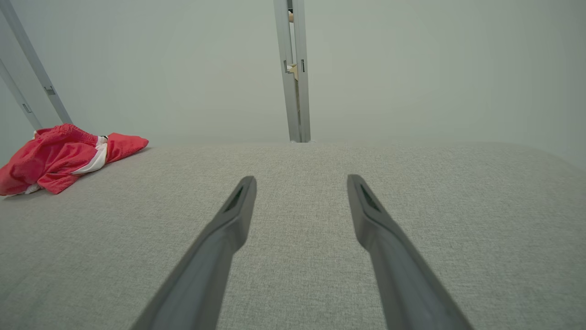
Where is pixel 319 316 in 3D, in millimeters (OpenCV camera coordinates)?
(21, 124, 181)

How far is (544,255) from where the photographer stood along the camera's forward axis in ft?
0.667

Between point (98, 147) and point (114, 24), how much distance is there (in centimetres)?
53.1

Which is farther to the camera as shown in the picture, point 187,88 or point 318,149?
point 187,88

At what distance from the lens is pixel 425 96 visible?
65.3 centimetres

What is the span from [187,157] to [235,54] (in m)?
0.410

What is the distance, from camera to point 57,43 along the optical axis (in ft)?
2.570

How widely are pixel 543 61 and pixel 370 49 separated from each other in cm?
44.8

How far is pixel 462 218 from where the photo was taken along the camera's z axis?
0.250m

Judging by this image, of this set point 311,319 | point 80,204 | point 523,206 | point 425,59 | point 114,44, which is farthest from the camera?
point 114,44

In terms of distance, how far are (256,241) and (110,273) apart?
0.157m

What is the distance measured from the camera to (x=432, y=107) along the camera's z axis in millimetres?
664

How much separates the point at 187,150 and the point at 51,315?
1.096 feet

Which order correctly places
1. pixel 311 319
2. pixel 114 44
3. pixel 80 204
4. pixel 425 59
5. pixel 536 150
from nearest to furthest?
pixel 311 319 → pixel 80 204 → pixel 536 150 → pixel 425 59 → pixel 114 44

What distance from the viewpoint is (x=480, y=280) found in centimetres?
19.1

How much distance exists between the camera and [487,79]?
0.600 metres

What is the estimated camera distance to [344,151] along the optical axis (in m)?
0.420

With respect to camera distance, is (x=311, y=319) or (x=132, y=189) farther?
(x=132, y=189)

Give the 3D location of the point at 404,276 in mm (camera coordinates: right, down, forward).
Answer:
(31, 31, 62)

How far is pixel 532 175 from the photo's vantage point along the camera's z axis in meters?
0.314

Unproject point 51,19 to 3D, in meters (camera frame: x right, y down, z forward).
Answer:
(-0.866, -0.514, 0.742)

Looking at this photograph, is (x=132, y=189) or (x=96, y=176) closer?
(x=132, y=189)

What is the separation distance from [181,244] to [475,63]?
787 millimetres
